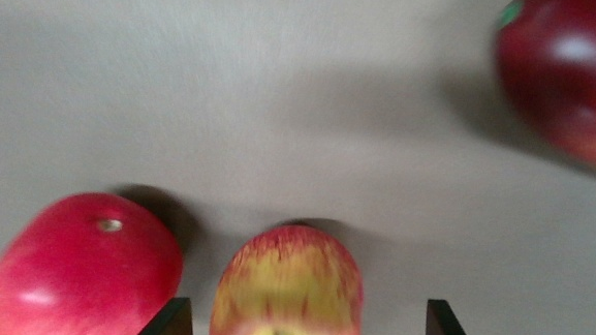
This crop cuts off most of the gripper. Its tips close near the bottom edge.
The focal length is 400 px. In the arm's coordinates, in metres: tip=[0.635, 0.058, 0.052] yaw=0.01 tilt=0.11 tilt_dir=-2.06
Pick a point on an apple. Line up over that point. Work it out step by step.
Apple: at (286, 314)
Spot straight below the gripper: (308, 321)
Error right in the picture ≈ -0.007 m
Error up in the picture ≈ 0.009 m
Picture right, in the arm's axes = (cos(yaw), sin(yaw)) = (cos(0.01), sin(0.01)) = (1.000, 0.010)
Picture up, in the arm's axes = (-sin(yaw), cos(yaw)) = (-0.010, 1.000)
Move = error right × picture right + error up × picture up = -0.007 × (1.000, 0.010) + 0.009 × (-0.010, 1.000) = (-0.007, 0.009) m
Target = tip + move = (0.635, 0.058) + (-0.007, 0.009) = (0.628, 0.067) m
Length of the move = √((-0.007)² + 0.009²) = 0.011 m
Lined up before moving (within 0.02 m)? 0.011 < 0.02, so yes
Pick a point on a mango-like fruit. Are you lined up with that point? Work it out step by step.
Mango-like fruit: at (589, 71)
Spot straight below the gripper: (308, 321)
Error right in the picture ≈ 0.099 m
Error up in the picture ≈ 0.098 m
Picture right, in the arm's axes = (cos(yaw), sin(yaw)) = (cos(0.01), sin(0.01)) = (1.000, 0.010)
Picture up, in the arm's axes = (-sin(yaw), cos(yaw)) = (-0.010, 1.000)
Move = error right × picture right + error up × picture up = 0.099 × (1.000, 0.010) + 0.098 × (-0.010, 1.000) = (0.098, 0.099) m
Target = tip + move = (0.635, 0.058) + (0.098, 0.099) = (0.733, 0.157) m
Length of the move = √(0.098² + 0.099²) = 0.139 m
Lined up (within 0.02 m)? 0.139 ≥ 0.02, so no
